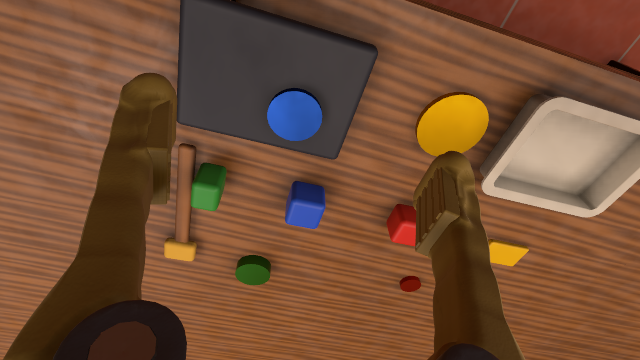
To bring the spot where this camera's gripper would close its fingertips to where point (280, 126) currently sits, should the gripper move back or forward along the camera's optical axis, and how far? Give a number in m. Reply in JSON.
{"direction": "forward", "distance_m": 0.283}

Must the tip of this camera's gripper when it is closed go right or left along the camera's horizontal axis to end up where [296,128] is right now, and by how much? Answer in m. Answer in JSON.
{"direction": "left", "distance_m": 0.025}

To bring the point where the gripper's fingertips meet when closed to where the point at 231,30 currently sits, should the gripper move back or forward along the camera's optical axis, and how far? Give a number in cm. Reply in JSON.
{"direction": "forward", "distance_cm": 22.1}

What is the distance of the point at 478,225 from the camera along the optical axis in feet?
0.36

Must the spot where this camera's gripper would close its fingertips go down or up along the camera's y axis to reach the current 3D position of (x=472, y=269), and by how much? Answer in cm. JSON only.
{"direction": "down", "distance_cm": 3.9}

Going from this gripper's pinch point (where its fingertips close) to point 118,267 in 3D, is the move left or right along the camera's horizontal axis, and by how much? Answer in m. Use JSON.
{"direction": "left", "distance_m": 0.034}

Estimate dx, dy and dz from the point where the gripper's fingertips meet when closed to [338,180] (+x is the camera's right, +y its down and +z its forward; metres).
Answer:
(0.034, 0.015, 0.402)

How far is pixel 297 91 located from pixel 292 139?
2.59 inches

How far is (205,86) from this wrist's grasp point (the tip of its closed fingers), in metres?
0.31

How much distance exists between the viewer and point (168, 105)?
10.7 cm

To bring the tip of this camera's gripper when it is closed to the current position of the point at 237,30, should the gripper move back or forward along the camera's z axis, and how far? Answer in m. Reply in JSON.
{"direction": "forward", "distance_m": 0.221}

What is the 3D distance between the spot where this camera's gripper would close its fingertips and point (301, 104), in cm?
27.6

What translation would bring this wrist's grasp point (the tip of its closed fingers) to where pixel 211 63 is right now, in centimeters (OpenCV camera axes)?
(-11.9, -11.8, 24.2)

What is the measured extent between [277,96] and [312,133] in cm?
6.5

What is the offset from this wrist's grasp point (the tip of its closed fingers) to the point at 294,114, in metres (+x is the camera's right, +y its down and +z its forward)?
(-0.027, -0.066, 0.273)

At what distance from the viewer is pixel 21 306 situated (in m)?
0.73

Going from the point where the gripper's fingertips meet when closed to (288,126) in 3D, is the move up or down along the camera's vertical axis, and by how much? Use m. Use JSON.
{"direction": "up", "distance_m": 0.053}

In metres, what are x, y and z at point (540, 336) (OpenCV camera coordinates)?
(0.582, 0.413, 0.874)

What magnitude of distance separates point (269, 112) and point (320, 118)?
63 mm

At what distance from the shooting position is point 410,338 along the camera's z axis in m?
0.86
